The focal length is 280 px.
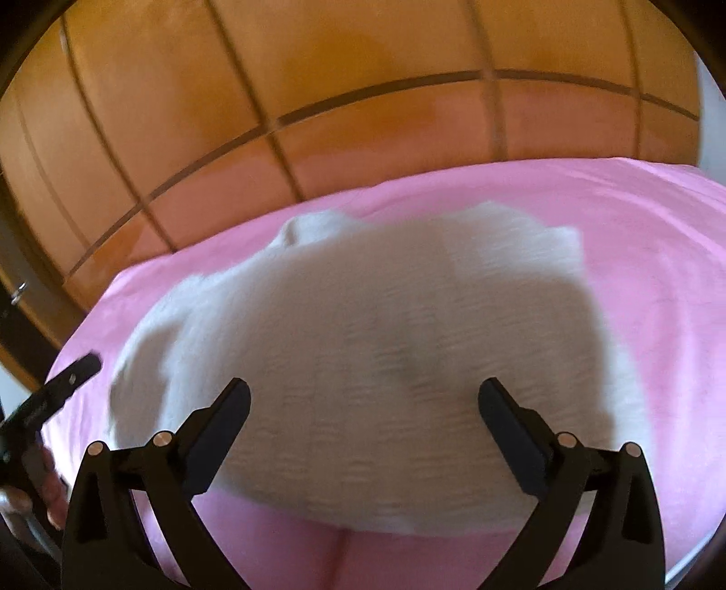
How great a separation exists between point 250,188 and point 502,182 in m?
0.450

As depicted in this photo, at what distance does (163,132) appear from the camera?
366 millimetres

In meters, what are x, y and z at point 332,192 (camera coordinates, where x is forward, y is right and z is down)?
(0.494, -0.056, -0.209)

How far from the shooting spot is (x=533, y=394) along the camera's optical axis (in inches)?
4.06

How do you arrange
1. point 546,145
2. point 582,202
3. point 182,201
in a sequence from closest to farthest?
point 582,202 → point 546,145 → point 182,201

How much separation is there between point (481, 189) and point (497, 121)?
0.548ft

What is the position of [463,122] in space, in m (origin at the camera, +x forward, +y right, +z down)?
(0.377, 0.171, -0.306)

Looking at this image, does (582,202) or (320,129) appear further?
(320,129)

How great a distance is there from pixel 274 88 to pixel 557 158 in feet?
1.728

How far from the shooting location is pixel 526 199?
303 millimetres

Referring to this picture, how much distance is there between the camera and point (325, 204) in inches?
17.46

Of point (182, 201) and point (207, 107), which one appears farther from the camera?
point (182, 201)

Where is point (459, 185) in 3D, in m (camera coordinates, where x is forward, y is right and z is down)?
(0.367, 0.142, -0.172)

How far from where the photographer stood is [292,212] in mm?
462

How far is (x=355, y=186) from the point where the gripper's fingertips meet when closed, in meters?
0.436

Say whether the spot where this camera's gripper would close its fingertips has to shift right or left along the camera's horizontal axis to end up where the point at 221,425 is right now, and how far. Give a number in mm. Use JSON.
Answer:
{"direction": "left", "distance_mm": 49}

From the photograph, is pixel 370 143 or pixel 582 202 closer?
pixel 582 202

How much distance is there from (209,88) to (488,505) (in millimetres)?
594

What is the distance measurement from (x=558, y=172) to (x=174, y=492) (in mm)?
532

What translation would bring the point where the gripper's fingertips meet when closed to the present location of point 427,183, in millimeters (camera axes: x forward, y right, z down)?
(269, 100, -223)

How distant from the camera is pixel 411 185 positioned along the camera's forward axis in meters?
0.404

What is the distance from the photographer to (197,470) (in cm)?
6.0

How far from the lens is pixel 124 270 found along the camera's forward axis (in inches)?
24.78

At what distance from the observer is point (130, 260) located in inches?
23.78

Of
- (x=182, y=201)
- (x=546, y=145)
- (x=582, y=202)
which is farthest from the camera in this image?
(x=182, y=201)

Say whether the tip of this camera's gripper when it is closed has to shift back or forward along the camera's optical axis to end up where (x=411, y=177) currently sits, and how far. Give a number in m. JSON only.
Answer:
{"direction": "forward", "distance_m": 0.297}

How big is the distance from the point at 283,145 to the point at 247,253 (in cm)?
20.7
